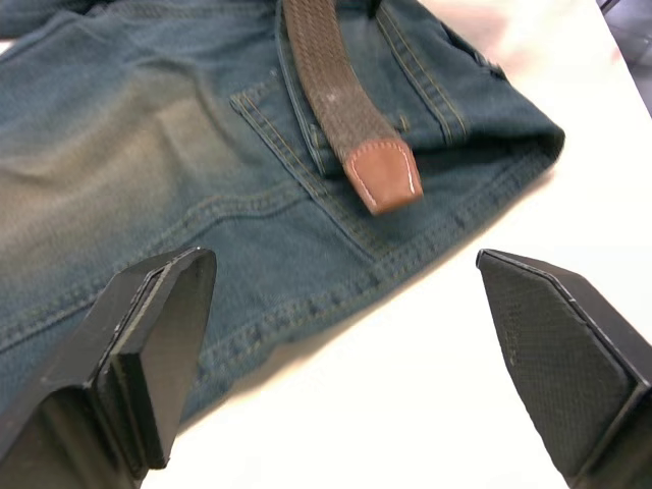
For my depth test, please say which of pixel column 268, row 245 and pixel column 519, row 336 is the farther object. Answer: pixel column 268, row 245
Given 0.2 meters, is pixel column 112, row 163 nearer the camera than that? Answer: nope
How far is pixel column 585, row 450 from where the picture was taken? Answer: ~0.066 meters
